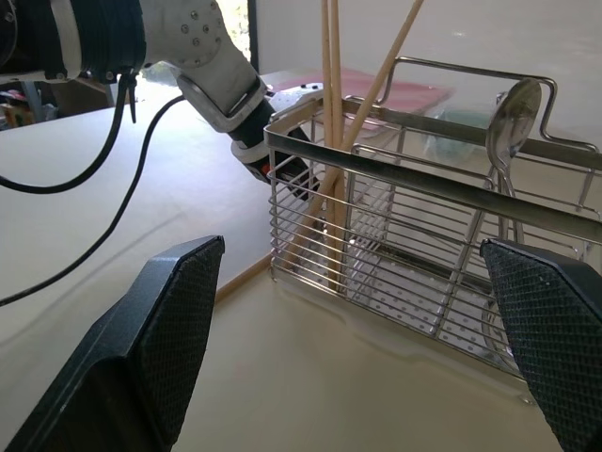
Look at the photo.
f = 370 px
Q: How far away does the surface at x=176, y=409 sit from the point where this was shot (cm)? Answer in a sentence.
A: The range from the camera to the surface at x=176, y=409 is 6.9 cm.
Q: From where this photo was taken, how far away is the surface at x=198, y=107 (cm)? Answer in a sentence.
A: Seen from the camera, the surface at x=198, y=107 lies at a depth of 31.6 cm.
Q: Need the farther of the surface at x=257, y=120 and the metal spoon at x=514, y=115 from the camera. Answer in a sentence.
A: As for the surface at x=257, y=120 and the metal spoon at x=514, y=115, the farther away is the surface at x=257, y=120.
